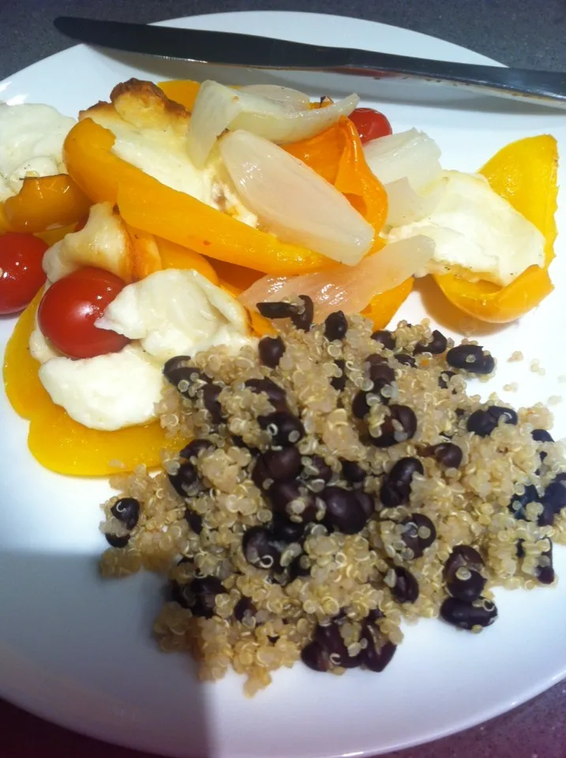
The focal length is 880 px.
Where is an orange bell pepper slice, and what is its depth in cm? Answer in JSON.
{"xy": [174, 208], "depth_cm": 25.0}
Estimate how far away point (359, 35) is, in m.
0.323
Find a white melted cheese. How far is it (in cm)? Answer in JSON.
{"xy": [174, 164], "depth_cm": 26.3}
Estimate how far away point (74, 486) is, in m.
0.252
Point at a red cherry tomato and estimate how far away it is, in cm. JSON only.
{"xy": [80, 313], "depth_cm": 25.2}
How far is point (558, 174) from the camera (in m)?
0.304
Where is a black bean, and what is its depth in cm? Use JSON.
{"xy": [468, 613], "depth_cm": 22.7}
